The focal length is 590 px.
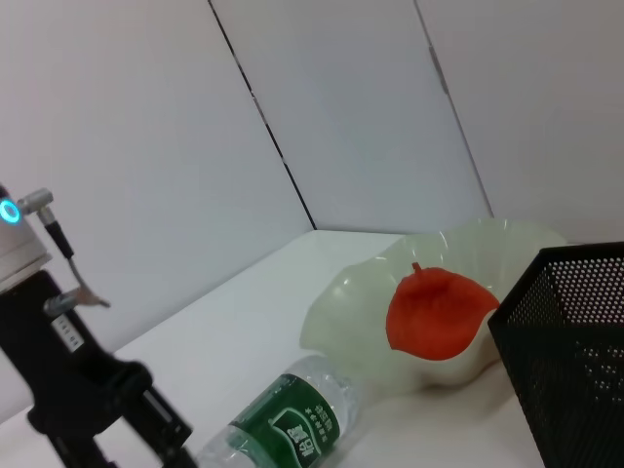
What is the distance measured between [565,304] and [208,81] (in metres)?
0.680

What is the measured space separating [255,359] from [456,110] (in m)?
0.323

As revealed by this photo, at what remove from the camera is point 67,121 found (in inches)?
30.98

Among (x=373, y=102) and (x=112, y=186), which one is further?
(x=112, y=186)

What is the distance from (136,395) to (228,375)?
27.0 centimetres

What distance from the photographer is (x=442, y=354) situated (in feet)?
1.308

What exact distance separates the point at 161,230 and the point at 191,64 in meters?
0.245

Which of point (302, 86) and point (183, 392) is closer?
point (183, 392)

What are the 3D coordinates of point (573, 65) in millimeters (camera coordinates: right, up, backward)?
(196, 130, -457)

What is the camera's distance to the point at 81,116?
795mm

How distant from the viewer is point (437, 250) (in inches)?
22.08

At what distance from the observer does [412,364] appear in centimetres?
39.0

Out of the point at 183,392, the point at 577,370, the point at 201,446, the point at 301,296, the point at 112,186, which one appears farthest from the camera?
the point at 112,186

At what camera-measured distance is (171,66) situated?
84.7cm

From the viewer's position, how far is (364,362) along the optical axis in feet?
1.536

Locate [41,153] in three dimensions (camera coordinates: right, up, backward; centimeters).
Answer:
(-36.0, 10.6, -77.5)

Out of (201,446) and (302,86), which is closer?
(201,446)

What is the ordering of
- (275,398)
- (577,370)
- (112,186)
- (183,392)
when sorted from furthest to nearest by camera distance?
1. (112,186)
2. (183,392)
3. (275,398)
4. (577,370)

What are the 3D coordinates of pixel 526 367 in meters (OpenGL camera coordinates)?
(0.097, -0.061, -0.276)

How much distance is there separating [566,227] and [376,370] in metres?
0.239

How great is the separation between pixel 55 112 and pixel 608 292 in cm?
70.9

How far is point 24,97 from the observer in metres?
0.760

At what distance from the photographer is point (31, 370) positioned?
1.098ft
